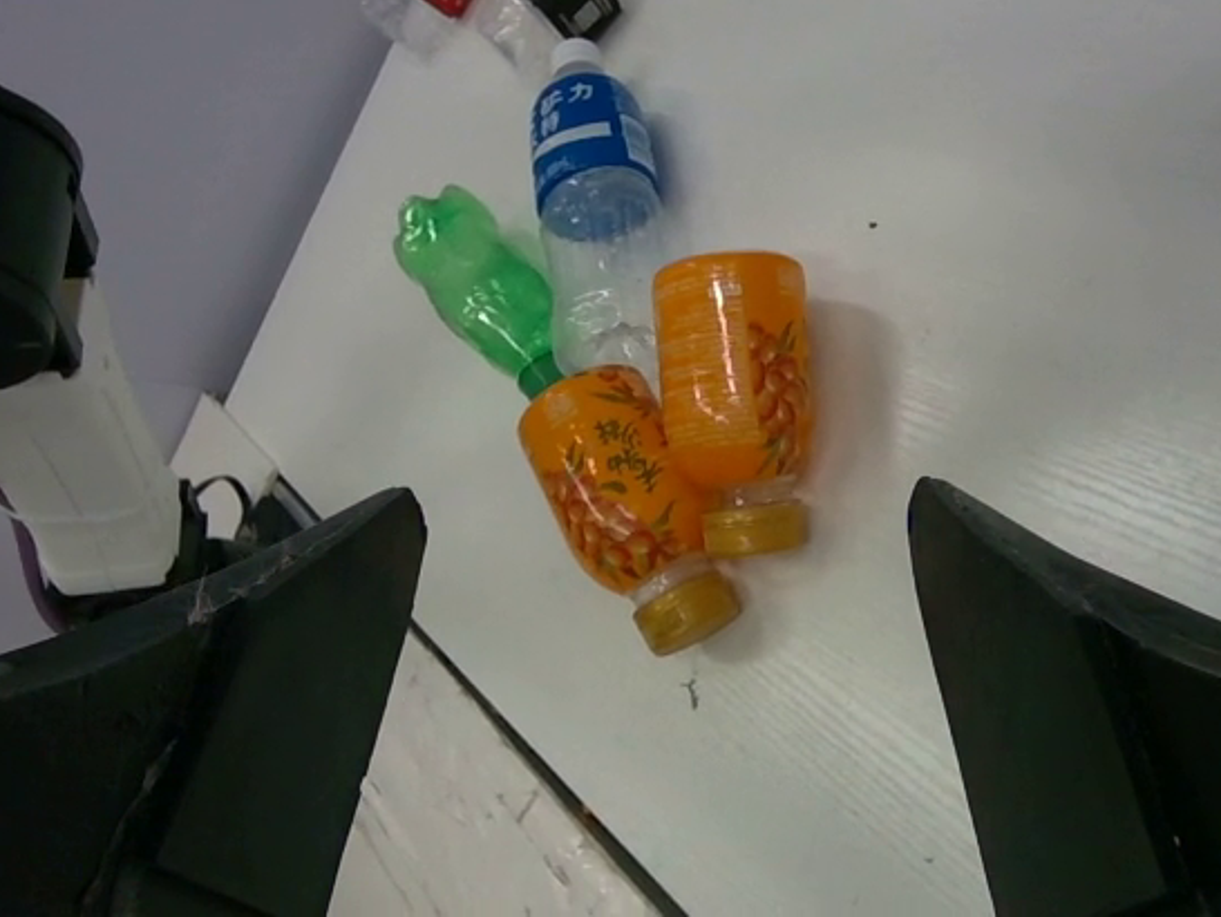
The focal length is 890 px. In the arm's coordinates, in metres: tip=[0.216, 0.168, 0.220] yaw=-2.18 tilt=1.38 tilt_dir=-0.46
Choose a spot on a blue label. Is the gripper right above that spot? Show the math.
Blue label: at (589, 124)
Going straight down, the gripper lands at: (1052, 651)
Offset right in the image ≈ -0.160 m
Offset up in the image ≈ 0.268 m
Image right, in the arm's axes = (cos(yaw), sin(yaw)) = (cos(-2.18), sin(-2.18)) = (-0.572, -0.820)
Image up, in the arm's axes = (-sin(yaw), cos(yaw)) = (0.820, -0.572)
Move = offset right · image right + offset up · image up = -0.160 · (-0.572, -0.820) + 0.268 · (0.820, -0.572) = (0.311, -0.022) m
Goal = tip + move = (0.216, 0.168) + (0.311, -0.022) = (0.527, 0.146) m
Distance to move = √(0.311² + (-0.022)²) = 0.312 m
Lined up (within 0.02 m)? 0.312 ≥ 0.02, so no
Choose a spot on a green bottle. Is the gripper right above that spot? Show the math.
Green bottle: at (490, 296)
Going straight down, the gripper lands at: (1052, 651)
Offset right in the image ≈ -0.243 m
Offset up in the image ≈ 0.205 m
Image right, in the arm's axes = (cos(yaw), sin(yaw)) = (cos(-2.18), sin(-2.18)) = (-0.572, -0.820)
Image up, in the arm's axes = (-sin(yaw), cos(yaw)) = (0.820, -0.572)
Move = offset right · image right + offset up · image up = -0.243 · (-0.572, -0.820) + 0.205 · (0.820, -0.572) = (0.307, 0.082) m
Goal = tip + move = (0.216, 0.168) + (0.307, 0.082) = (0.523, 0.250) m
Distance to move = √(0.307² + 0.082²) = 0.318 m
Lined up (within 0.02 m)? 0.318 ≥ 0.02, so no
